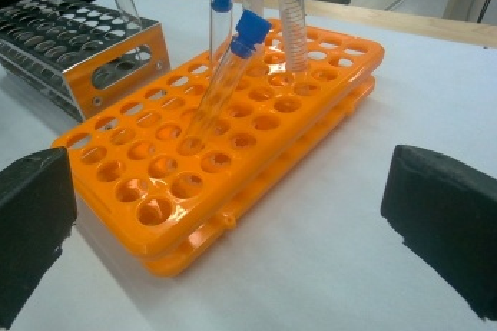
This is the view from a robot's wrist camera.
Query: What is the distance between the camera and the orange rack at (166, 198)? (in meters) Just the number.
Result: 0.17
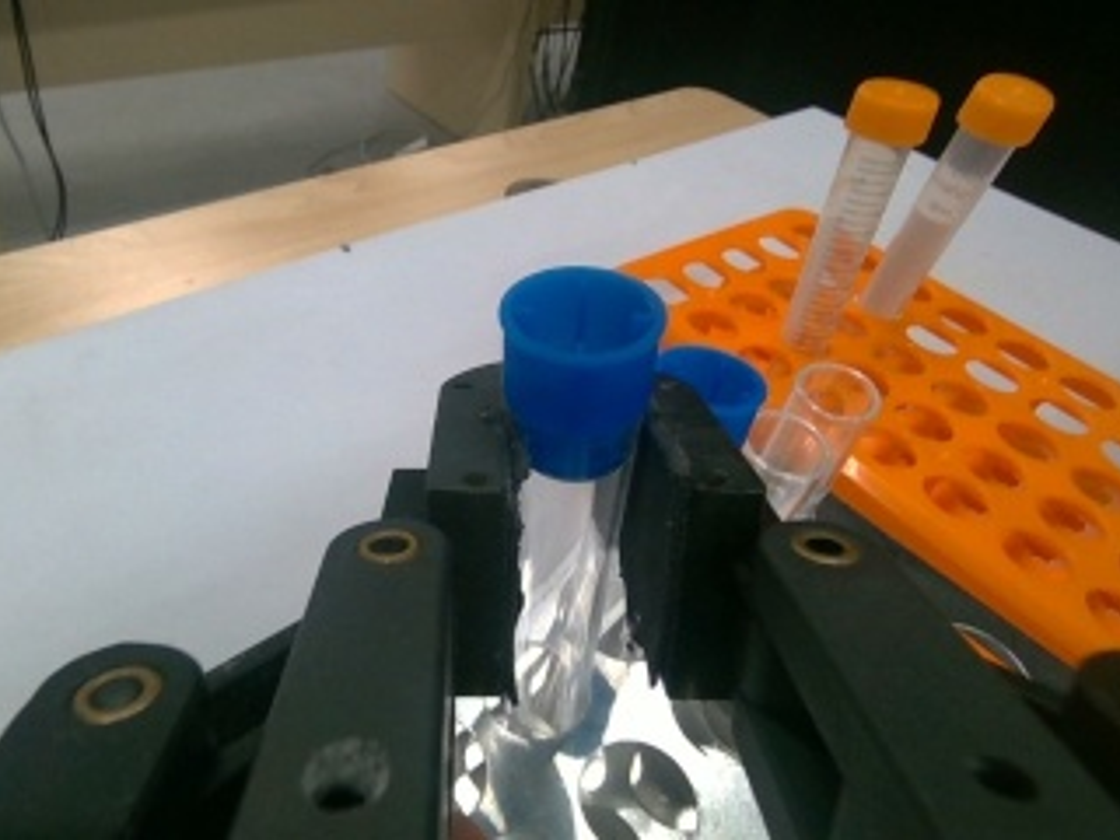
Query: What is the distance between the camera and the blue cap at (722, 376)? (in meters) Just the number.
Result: 0.10
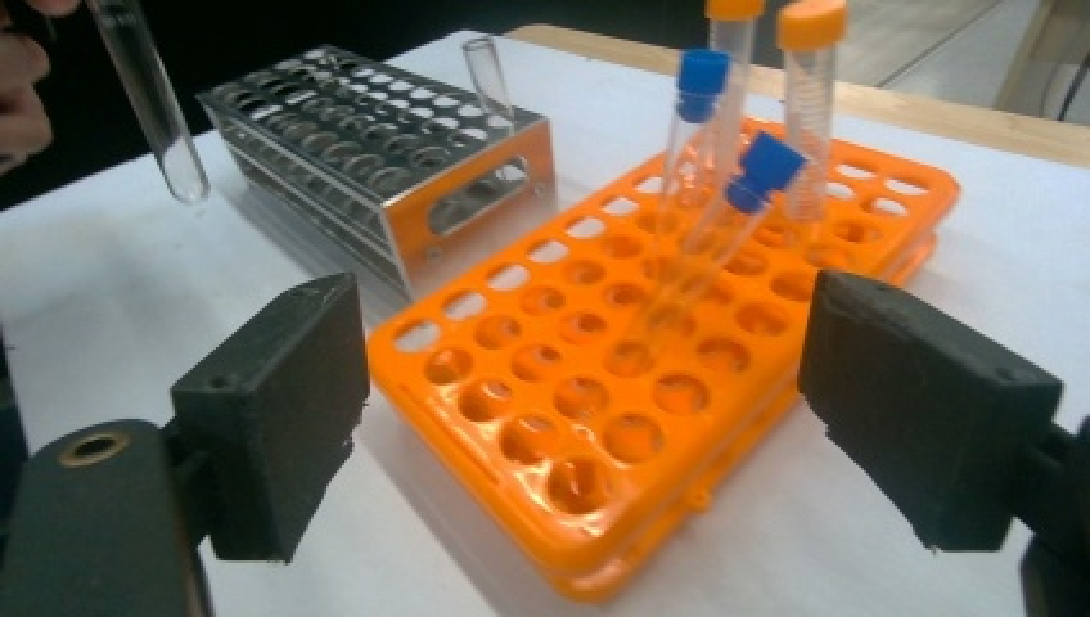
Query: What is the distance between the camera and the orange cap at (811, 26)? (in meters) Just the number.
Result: 0.18
